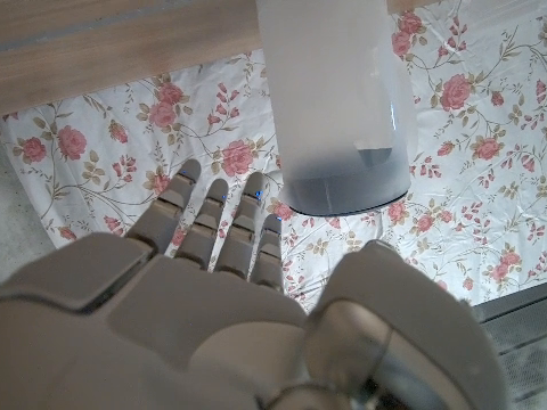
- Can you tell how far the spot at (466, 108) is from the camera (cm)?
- 73.2 centimeters
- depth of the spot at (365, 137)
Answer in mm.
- 282 millimeters
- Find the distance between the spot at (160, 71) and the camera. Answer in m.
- 0.514 meters
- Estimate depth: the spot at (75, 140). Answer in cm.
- 53.6 centimeters
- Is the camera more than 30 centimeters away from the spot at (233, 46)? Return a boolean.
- true
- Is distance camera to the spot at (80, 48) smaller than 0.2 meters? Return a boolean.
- false
